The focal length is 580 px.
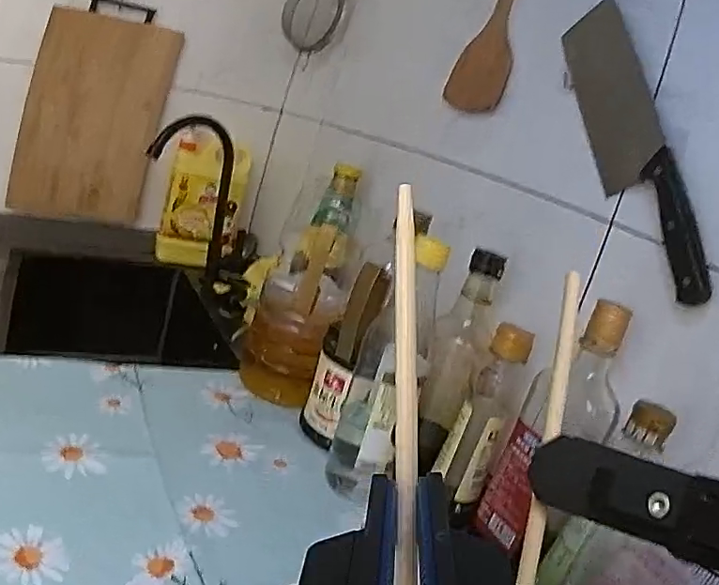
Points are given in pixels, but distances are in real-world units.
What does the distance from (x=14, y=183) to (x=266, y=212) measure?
0.494 m

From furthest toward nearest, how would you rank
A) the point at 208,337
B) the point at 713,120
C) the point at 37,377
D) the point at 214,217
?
the point at 214,217 → the point at 208,337 → the point at 37,377 → the point at 713,120

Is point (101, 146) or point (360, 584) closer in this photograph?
point (360, 584)

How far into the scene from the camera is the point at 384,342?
0.501m

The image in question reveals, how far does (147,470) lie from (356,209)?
0.472 m

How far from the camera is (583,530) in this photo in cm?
37.3

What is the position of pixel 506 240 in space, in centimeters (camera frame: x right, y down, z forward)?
(14.7, -5.3, 57.0)

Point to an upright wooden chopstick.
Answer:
[405, 321]

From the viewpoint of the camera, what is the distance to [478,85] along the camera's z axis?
0.614m

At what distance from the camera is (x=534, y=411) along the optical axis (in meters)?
0.444

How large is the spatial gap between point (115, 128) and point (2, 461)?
2.347 feet

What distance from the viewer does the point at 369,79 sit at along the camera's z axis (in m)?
0.844

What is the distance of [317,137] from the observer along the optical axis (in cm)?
96.2

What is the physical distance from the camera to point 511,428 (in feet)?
1.619

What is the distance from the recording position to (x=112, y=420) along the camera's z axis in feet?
1.739

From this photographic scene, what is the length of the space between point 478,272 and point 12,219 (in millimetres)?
854

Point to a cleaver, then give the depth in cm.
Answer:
(624, 133), 44.4 cm

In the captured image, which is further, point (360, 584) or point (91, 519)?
point (91, 519)

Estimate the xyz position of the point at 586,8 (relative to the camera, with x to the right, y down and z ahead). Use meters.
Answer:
(0.219, -0.291, 0.502)
